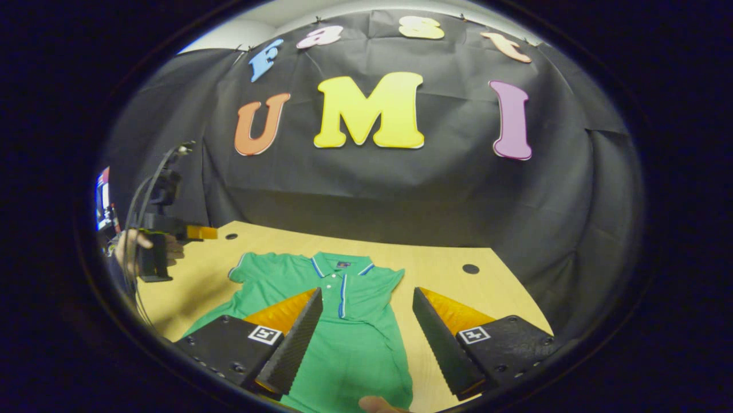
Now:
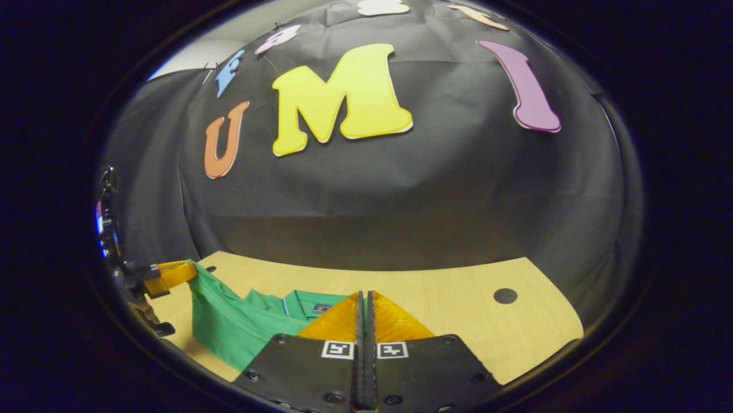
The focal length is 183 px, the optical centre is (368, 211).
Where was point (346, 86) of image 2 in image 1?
[382, 105]
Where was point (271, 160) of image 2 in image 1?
[310, 149]
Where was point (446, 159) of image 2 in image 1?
[441, 170]
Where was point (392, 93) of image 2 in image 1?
[414, 119]
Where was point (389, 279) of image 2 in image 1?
[389, 249]
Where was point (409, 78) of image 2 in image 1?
[428, 107]
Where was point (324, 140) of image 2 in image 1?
[359, 143]
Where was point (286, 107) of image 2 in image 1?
[330, 110]
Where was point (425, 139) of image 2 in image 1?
[430, 155]
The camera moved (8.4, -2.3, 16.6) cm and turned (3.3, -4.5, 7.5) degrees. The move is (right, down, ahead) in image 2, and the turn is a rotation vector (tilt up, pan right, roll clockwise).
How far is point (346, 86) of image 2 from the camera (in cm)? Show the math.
In image 1: (382, 105)
Lens distortion: too large to triangulate
Estimated depth ≈ 32.0 cm
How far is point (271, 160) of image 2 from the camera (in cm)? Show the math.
In image 1: (310, 149)
Lens distortion: too large to triangulate
Estimated depth ≈ 40.7 cm
